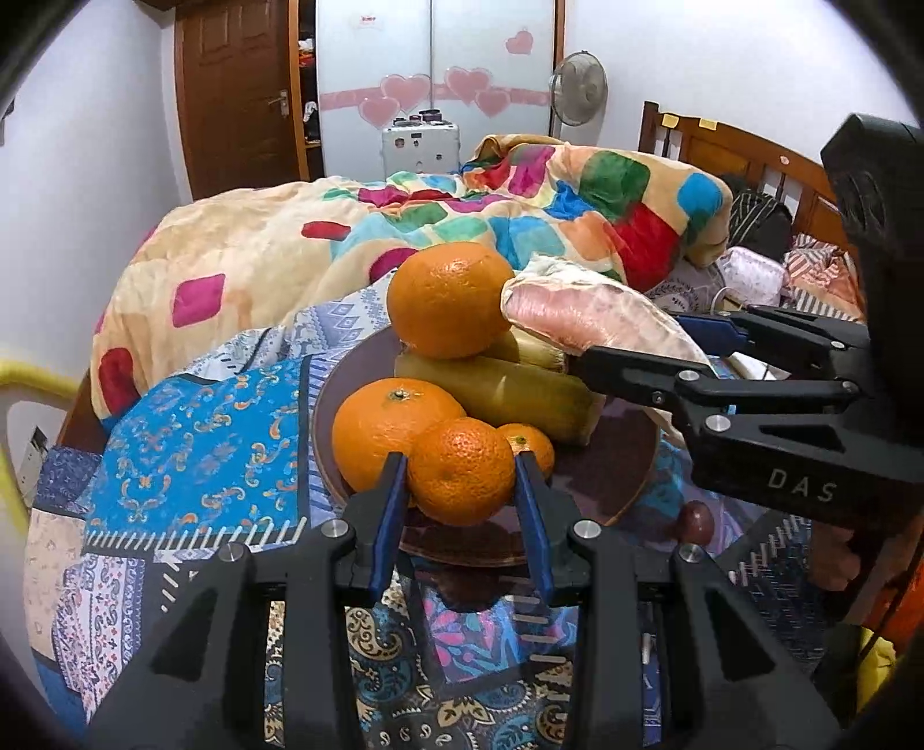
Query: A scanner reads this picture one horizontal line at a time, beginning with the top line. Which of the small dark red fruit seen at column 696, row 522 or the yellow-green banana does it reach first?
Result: the yellow-green banana
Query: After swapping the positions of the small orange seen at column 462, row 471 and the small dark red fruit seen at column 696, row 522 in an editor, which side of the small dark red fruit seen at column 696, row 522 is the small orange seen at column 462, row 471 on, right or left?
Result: right
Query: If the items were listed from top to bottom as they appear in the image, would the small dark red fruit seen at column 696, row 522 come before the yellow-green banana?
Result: no
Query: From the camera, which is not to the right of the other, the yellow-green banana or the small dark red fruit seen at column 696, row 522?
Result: the yellow-green banana
